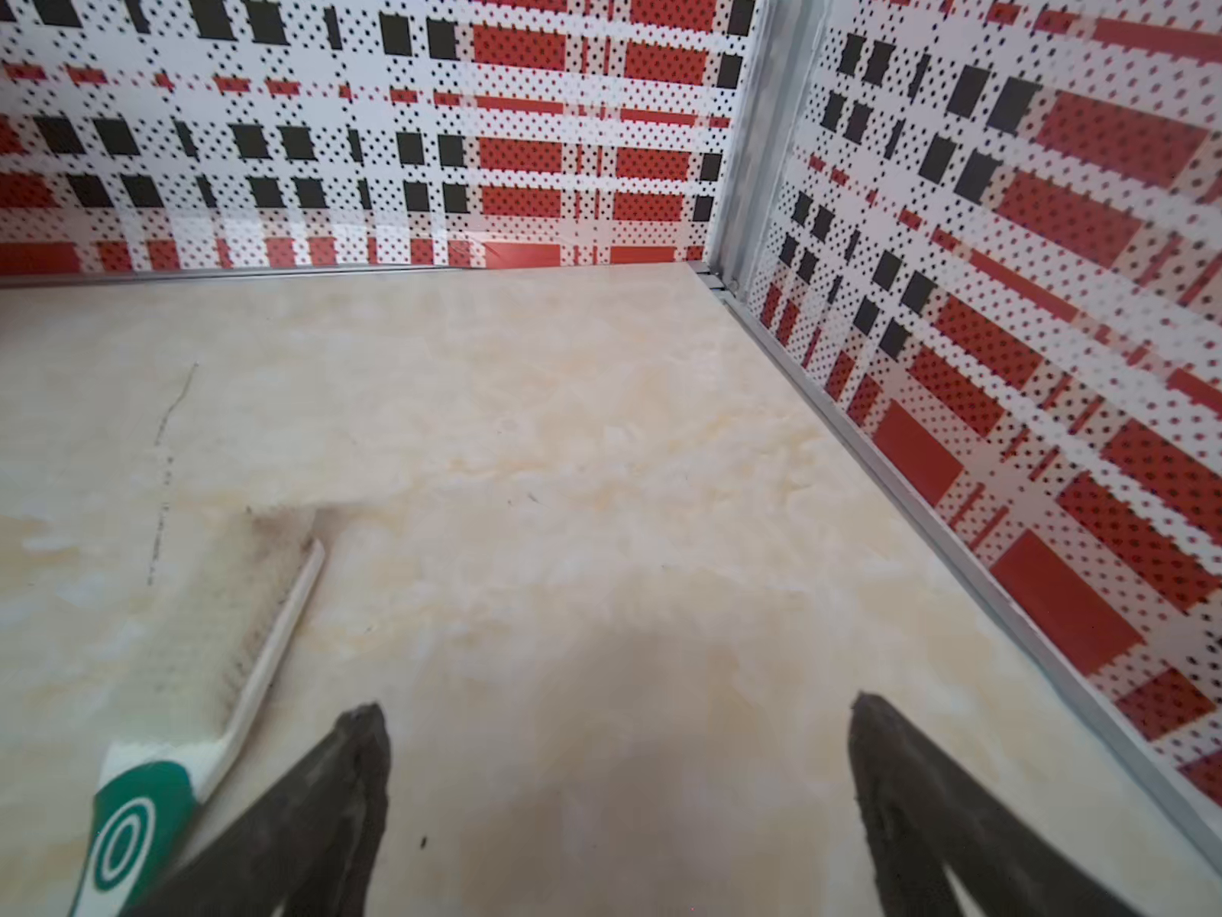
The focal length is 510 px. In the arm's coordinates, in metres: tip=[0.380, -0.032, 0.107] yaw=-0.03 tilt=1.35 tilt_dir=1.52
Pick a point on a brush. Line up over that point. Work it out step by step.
Brush: pixel (183, 704)
Going straight down, the gripper lands at: (588, 887)
Offset right in the picture ≈ -0.143 m
Offset up in the picture ≈ 0.043 m
Picture right, in the arm's axes = (cos(yaw), sin(yaw)) = (cos(-0.03), sin(-0.03)) = (1.000, -0.030)
Picture up, in the arm's axes = (-sin(yaw), cos(yaw)) = (0.030, 1.000)
Move = offset right * picture right + offset up * picture up = -0.143 * (1.000, -0.030) + 0.043 * (0.030, 1.000) = (-0.142, 0.047) m
New position = tip + move = (0.380, -0.032) + (-0.142, 0.047) = (0.238, 0.015) m
Length of the move = sqrt((-0.142)^2 + 0.047^2) = 0.150 m
Lined up to begin with (within 0.02 m)? 0.150 >= 0.02, so no
